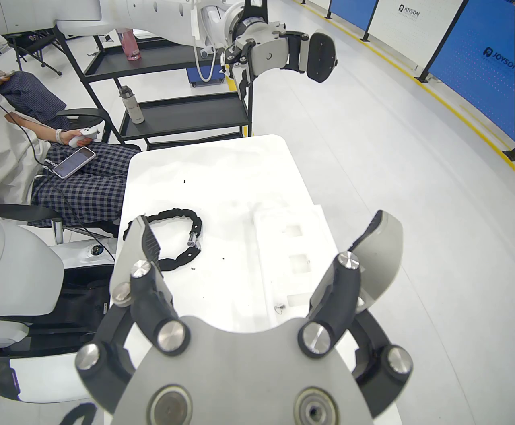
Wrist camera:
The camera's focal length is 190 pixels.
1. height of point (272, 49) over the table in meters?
It's 0.411 metres up.
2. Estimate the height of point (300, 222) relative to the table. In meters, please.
It's 0.029 metres up.
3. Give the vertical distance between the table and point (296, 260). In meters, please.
It's 0.026 metres up.
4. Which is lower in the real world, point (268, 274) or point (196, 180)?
Point (196, 180) is lower.
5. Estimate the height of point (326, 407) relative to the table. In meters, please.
Its height is 0.461 metres.
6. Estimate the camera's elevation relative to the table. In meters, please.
The camera is at 0.528 metres.
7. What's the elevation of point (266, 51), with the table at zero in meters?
It's 0.410 metres up.
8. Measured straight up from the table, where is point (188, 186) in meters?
It's 0.000 metres up.
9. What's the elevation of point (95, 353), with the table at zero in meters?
Its height is 0.446 metres.
